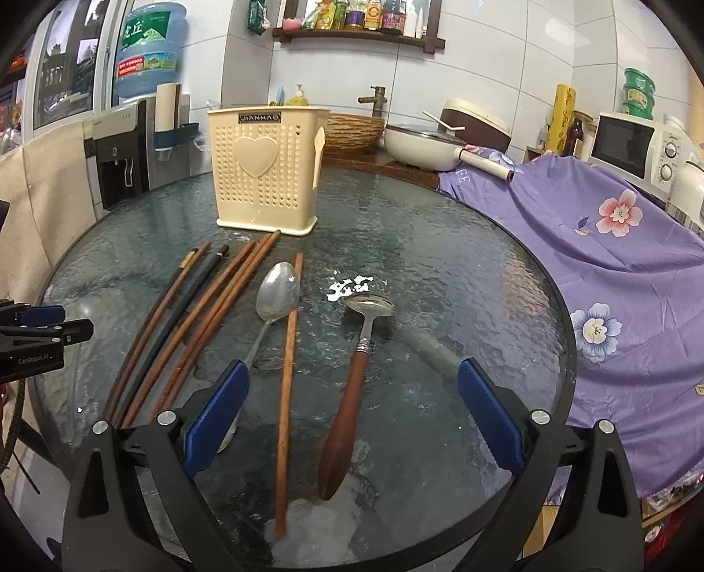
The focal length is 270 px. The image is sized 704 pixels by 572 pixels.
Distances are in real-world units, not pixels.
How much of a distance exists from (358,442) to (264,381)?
0.232 ft

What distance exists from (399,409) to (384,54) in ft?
4.347

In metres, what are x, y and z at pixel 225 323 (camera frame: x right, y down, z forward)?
(-0.100, 0.031, 0.197)

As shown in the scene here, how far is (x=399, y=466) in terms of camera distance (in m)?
0.125

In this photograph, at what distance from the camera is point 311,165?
0.282 m

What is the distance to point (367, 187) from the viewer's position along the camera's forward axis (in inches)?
21.58

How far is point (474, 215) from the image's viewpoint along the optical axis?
499mm

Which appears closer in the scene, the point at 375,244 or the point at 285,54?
the point at 375,244

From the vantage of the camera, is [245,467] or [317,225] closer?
[245,467]

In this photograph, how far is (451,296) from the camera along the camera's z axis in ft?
0.859

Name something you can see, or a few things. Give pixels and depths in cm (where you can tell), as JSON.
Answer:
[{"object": "metal spoon", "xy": [276, 295], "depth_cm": 20.5}, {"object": "single chopstick", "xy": [288, 374], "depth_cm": 16.3}, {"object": "cream pot", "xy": [422, 145], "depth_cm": 72.4}, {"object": "wooden-handled fork", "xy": [347, 404], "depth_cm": 14.1}, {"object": "microwave", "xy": [634, 149]}, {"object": "purple flowered cloth", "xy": [606, 246]}]

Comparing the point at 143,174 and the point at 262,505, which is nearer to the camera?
the point at 262,505

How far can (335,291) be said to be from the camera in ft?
0.813

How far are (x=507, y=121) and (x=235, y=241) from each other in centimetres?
130.0

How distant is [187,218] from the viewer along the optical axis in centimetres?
34.8

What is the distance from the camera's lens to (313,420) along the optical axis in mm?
145

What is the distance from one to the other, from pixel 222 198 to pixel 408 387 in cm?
30.9

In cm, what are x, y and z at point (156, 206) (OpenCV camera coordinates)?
(-35.5, -14.0, 38.4)
